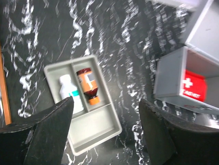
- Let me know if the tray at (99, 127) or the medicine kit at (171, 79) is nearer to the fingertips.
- The tray.
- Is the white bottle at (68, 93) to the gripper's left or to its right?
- Left.
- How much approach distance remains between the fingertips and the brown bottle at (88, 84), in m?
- About 0.144 m.
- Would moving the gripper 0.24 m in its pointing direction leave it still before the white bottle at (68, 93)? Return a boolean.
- False
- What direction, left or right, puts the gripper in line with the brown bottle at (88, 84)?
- Left.
